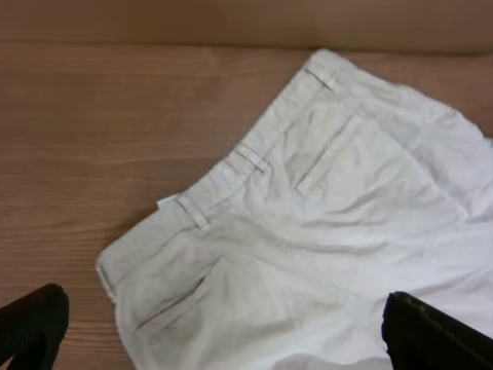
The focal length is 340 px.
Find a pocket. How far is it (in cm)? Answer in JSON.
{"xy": [186, 302], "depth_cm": 41.3}
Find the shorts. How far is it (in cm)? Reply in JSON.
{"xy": [350, 210], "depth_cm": 43.8}
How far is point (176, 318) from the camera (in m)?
0.410
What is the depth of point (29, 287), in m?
0.413
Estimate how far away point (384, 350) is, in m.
0.406
